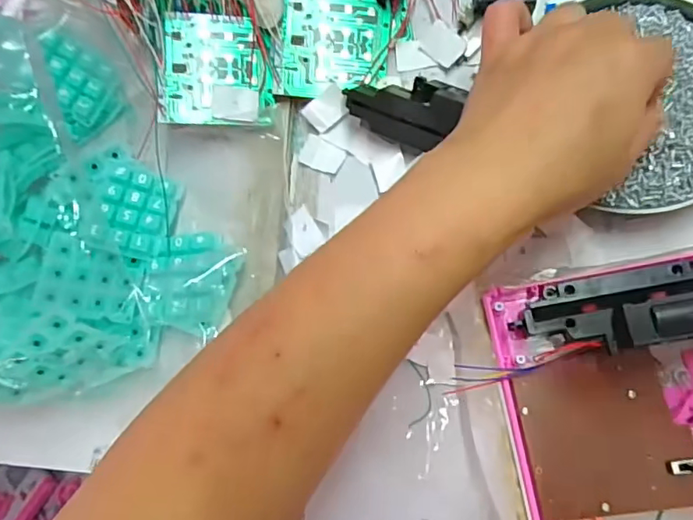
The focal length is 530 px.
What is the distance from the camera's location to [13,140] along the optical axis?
349 millimetres

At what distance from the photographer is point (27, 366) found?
11.64 inches

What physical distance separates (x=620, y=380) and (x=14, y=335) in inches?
12.45

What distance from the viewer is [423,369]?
0.311 m

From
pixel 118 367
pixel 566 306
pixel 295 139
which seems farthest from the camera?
pixel 295 139

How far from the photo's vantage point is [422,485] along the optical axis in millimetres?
303

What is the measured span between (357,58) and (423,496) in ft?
0.902

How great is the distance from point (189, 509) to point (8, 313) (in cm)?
18.6

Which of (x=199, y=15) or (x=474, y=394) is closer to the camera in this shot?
(x=474, y=394)

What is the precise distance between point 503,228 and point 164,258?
0.215 m

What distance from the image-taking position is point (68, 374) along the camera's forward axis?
313 mm

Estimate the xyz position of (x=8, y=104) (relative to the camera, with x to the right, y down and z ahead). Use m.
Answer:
(-0.220, -0.102, 0.350)

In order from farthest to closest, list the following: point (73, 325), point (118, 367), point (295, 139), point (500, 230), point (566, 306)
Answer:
point (295, 139), point (118, 367), point (73, 325), point (566, 306), point (500, 230)

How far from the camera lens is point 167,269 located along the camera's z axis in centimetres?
33.0

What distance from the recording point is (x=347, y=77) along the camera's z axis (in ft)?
1.146

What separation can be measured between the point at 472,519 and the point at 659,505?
96 millimetres

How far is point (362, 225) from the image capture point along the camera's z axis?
8.87 inches

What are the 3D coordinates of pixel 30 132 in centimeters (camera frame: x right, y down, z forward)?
(-21.2, -8.5, 35.9)

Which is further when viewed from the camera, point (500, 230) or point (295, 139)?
point (295, 139)

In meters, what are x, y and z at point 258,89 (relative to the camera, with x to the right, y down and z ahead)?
(-0.058, -0.112, 0.349)

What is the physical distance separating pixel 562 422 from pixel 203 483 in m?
0.173

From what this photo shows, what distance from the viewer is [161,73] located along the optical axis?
338 mm

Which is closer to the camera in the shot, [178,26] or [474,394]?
[474,394]
